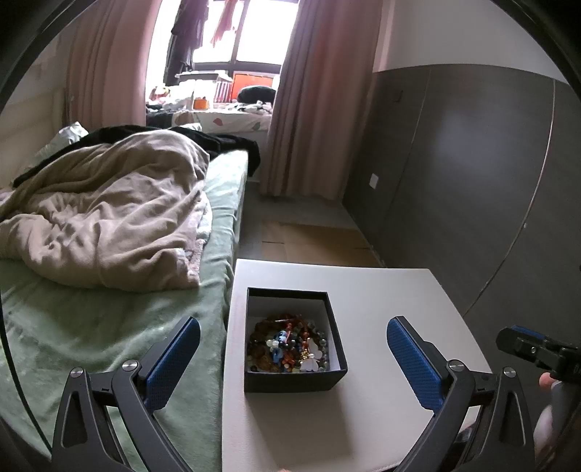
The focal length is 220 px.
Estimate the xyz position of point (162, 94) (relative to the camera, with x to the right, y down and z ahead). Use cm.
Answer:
(-135.6, -165.2, 160.6)

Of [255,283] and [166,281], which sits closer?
[166,281]

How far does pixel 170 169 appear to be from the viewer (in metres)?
0.49

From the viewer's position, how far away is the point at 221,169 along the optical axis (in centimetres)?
81.5

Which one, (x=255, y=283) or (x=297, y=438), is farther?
(x=255, y=283)

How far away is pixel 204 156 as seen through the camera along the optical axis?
644mm

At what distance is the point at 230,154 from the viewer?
101.7cm

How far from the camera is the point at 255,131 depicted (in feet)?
4.76

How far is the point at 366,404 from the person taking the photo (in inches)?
8.40

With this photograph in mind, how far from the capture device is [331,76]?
3.793ft

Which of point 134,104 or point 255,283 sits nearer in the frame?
point 255,283

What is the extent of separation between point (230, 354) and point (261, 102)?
1.71m

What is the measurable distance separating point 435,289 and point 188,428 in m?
0.50

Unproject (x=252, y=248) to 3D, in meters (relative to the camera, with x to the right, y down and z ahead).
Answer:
(-0.207, -0.018, 1.159)

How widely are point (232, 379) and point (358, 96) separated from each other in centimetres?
168.3

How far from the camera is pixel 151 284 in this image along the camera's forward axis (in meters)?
0.29

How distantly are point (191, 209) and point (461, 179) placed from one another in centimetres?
93.8

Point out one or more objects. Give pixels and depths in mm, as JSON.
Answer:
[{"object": "bed", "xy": [109, 319], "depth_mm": 231}]
